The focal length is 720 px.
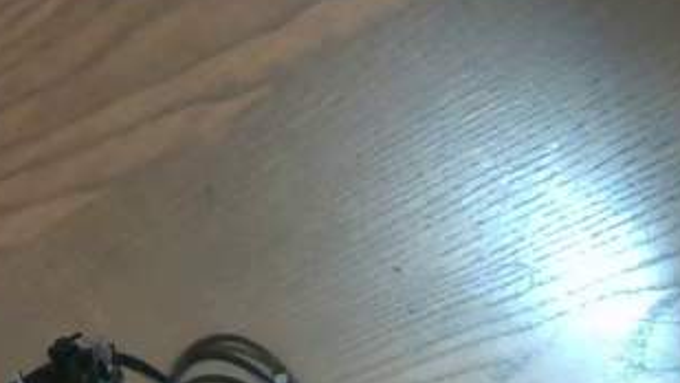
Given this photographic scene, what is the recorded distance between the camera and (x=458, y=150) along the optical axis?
31.4 cm

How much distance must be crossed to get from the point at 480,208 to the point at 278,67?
0.110 m

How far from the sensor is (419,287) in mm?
352

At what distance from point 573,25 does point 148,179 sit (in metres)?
0.210

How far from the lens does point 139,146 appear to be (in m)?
0.352

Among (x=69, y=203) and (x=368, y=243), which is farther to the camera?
(x=69, y=203)

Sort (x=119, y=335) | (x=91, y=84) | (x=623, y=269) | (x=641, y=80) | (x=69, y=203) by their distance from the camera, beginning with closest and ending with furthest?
1. (x=641, y=80)
2. (x=623, y=269)
3. (x=91, y=84)
4. (x=69, y=203)
5. (x=119, y=335)

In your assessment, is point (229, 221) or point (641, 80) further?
point (229, 221)

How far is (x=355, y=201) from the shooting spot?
338 millimetres

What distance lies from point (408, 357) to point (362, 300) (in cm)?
4.1

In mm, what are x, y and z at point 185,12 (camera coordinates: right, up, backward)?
(-64, 77, -315)

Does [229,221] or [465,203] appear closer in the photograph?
[465,203]

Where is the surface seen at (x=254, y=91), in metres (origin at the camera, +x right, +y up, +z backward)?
(-0.036, 0.045, -0.324)

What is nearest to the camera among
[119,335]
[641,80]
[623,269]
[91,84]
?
[641,80]

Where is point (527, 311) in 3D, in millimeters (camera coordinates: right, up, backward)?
(92, -59, -345)

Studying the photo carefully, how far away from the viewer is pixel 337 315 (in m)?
0.371

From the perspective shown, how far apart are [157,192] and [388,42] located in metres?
0.138

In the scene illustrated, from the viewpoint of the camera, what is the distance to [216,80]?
1.071ft

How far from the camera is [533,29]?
11.07 inches

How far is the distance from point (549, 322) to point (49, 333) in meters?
0.269

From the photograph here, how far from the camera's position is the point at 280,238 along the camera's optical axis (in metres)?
0.358

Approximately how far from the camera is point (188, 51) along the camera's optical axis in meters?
0.323

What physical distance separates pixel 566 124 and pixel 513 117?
0.075 feet
